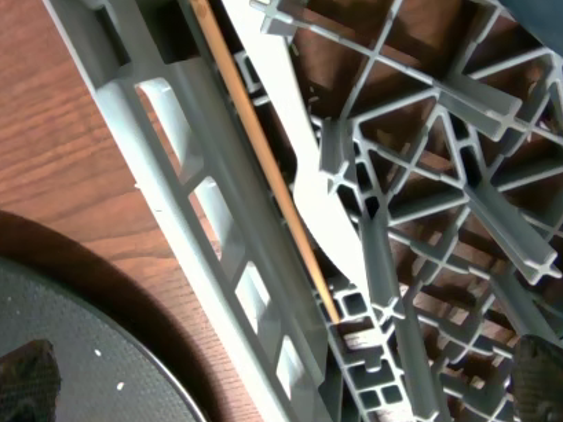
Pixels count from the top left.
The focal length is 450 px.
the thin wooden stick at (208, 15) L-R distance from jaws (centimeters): left: 3
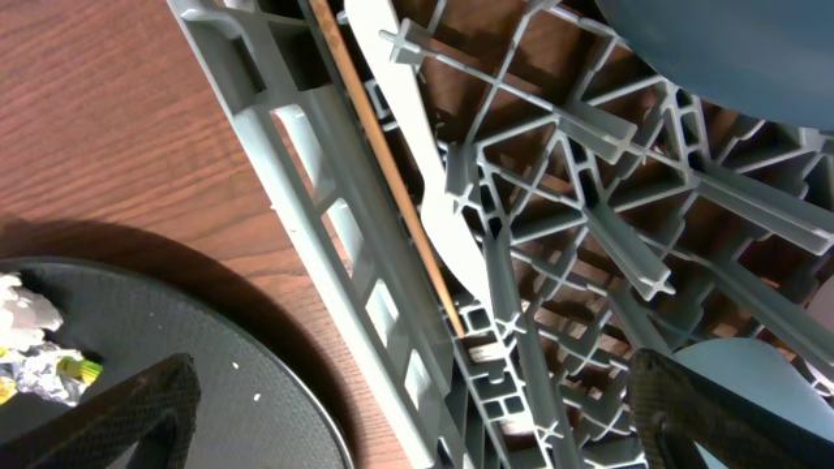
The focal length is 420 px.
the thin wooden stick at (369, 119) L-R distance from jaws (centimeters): left: 2
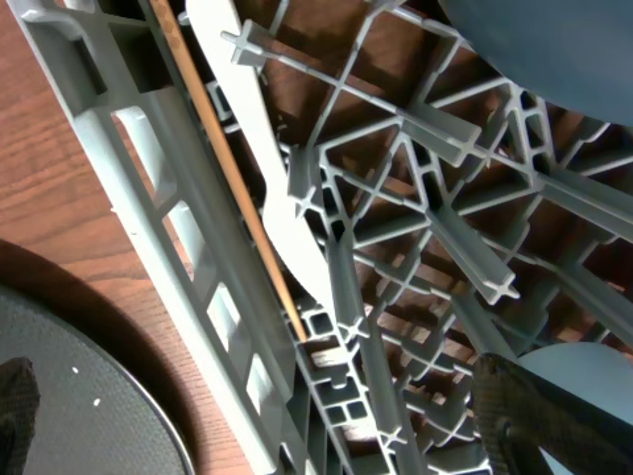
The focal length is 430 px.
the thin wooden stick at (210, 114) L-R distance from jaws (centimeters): left: 2
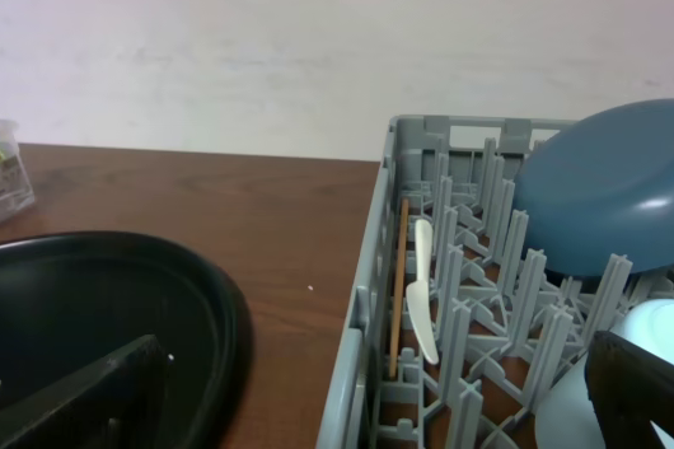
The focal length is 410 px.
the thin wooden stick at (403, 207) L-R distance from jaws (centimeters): right: 3
